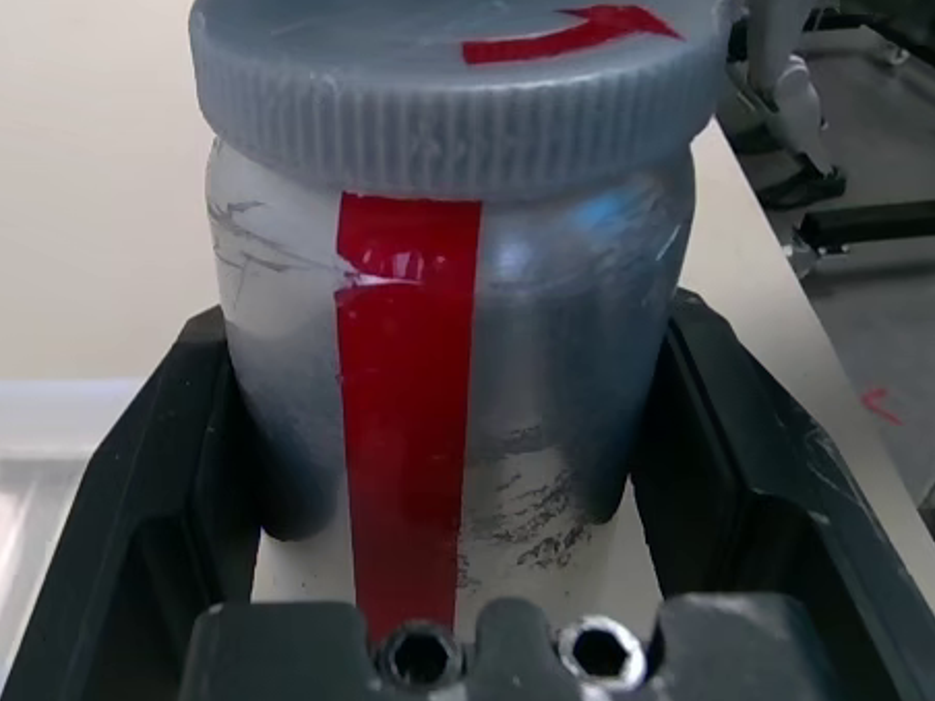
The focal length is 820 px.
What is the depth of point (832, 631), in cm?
7.6
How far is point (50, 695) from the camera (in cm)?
6.9
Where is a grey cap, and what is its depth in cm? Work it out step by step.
Pixel: (410, 61)
Endpoints: (195, 63), (722, 63)
Size in pixels = 722 - 195 = 527 px
Real size: about 5.0 cm
Distance = focal length * real size / size in pixels = 820 * 5.0 / 527 = 7.8 cm
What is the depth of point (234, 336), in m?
0.097
